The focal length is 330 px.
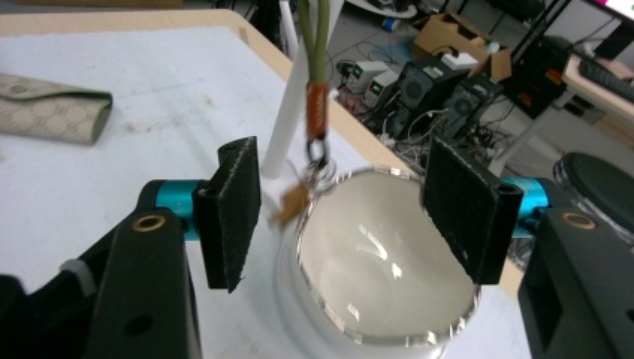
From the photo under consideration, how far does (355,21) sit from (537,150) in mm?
1596

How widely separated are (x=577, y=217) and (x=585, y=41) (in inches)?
66.49

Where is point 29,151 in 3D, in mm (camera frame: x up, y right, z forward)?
(24, -252, 283)

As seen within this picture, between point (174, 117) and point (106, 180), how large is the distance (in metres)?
0.11

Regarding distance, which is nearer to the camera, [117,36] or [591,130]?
[117,36]

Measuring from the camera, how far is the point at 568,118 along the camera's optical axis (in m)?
1.90

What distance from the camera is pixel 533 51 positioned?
229.5cm

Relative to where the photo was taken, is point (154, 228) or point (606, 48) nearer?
point (154, 228)

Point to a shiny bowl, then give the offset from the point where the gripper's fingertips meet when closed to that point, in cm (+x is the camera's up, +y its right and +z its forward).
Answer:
(374, 255), offset (-6.1, 4.3, 17.6)

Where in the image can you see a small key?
[295, 204]

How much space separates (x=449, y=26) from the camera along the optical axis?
7.168 ft

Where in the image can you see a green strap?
(319,45)

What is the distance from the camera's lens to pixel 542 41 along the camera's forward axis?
7.328 ft

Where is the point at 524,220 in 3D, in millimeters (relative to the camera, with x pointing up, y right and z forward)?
(-10, 52, 80)

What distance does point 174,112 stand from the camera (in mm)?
368

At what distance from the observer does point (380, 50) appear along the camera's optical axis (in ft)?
7.58

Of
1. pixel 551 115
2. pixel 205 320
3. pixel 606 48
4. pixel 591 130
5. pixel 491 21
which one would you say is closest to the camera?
pixel 205 320

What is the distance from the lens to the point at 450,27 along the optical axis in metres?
2.15

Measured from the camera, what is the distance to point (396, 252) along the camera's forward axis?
280mm

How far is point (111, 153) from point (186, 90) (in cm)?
13.1
